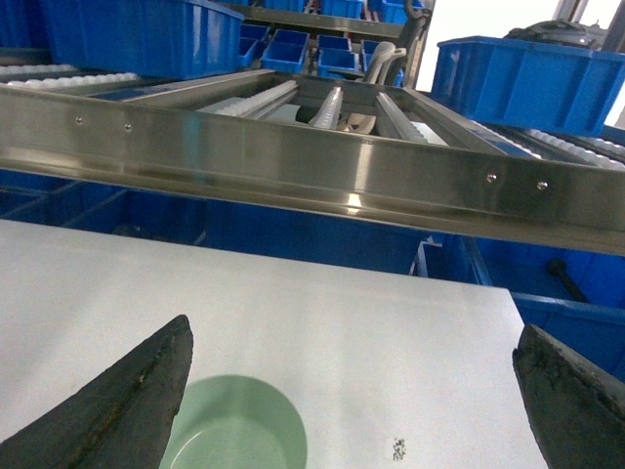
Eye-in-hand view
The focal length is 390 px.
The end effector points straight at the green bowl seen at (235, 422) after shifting 8.2 cm left and 22.4 cm down.
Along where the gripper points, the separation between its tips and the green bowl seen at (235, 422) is 12.9 cm.
